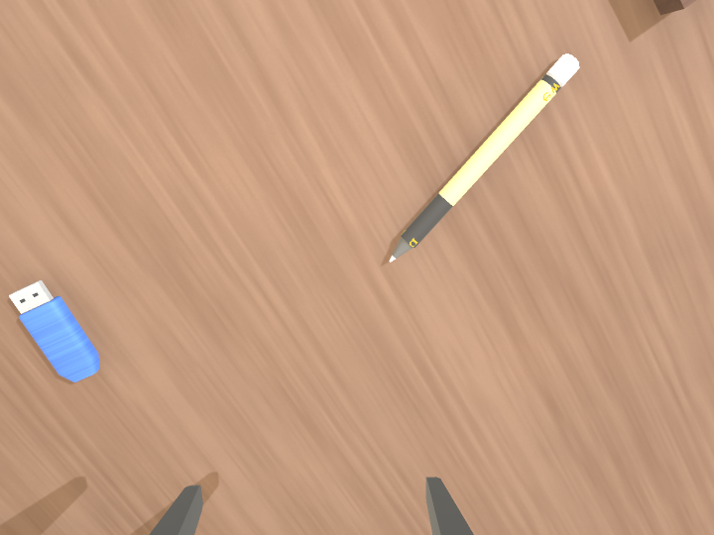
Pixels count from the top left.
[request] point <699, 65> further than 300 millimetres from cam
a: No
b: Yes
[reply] a
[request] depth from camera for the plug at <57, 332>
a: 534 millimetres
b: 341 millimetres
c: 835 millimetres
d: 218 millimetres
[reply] d
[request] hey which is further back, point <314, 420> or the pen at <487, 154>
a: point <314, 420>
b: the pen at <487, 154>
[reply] a
